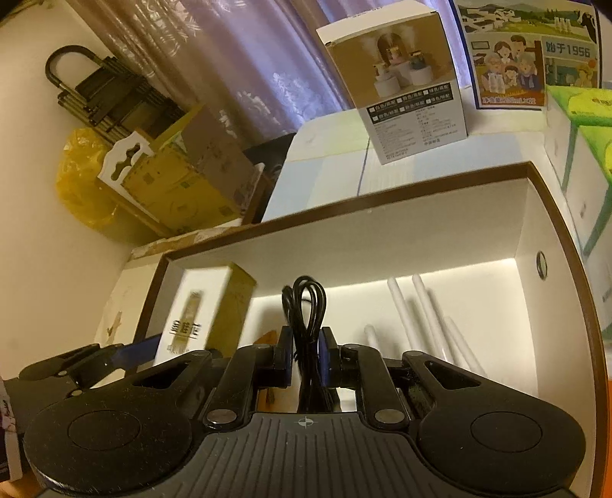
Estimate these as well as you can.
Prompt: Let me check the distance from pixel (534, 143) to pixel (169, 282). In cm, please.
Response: 47.5 cm

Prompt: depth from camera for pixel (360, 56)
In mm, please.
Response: 238 mm

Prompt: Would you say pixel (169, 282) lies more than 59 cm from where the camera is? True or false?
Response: false

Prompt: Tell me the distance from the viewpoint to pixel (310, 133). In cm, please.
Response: 48.9 cm

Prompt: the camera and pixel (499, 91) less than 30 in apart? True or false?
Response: true

